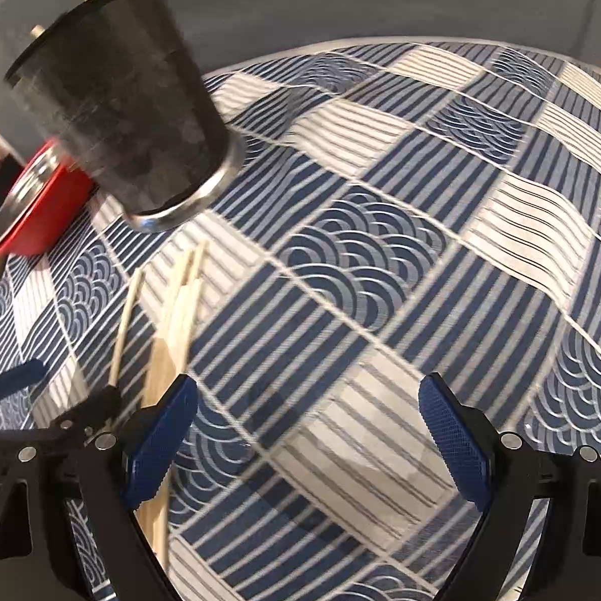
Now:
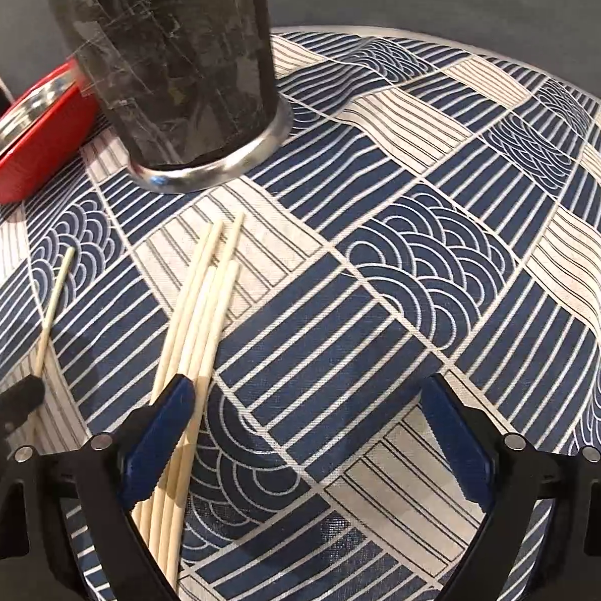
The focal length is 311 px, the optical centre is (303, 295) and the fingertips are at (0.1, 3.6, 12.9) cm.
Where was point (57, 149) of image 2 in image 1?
[68, 205]
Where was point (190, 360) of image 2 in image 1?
[170, 360]
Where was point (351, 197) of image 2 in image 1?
[288, 210]
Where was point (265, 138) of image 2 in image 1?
[226, 170]
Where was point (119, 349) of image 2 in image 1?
[122, 359]
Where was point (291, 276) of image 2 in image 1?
[238, 285]
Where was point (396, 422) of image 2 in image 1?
[330, 398]
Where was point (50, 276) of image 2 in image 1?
[72, 310]
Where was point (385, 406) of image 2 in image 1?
[319, 385]
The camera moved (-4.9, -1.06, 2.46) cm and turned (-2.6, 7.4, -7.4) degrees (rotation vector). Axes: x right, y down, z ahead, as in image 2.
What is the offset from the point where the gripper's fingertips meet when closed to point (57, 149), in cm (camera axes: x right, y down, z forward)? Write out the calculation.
Match in image 1: (68, 205)
Lens distortion: noticeable, but triangulation still works here
With the camera's turn undone = (68, 205) rotated by (2.6, -7.4, 7.4) degrees = (10, 141)
Parallax in x = 10 - 57 = -47 px
Pixels from centre = 10 - 303 = -293 px
Depth = (focal length × move right - pixels from centre × move ahead) / parallax = (311 × (-4.9) - (-293) × 2.46) / (-47) = (-1523.9 - (-720.78)) / (-47) = -803.12 / (-47) = 17.1 cm
Right of the camera ≈ -20.1 cm
Down from the camera ≈ -11.9 cm
Offset = (right, down, depth) - fingertips = (-20.1, -11.9, 17.1) - (0.1, 3.6, 12.9) = (-20.2, -15.5, 4.2) cm
Is that point where the fingertips would close? no
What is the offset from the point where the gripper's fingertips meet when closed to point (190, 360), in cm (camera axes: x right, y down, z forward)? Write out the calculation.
Match in image 1: (170, 360)
Lens distortion: too large to triangulate
Estimated depth ≈ 12.5 cm
Right of the camera ≈ -4.9 cm
Down from the camera ≈ 2.8 cm
Offset = (right, down, depth) - fingertips = (-4.9, 2.8, 12.5) - (0.1, 3.6, 12.9) = (-5.0, -0.8, -0.4) cm
Is that point where the fingertips would close? maybe
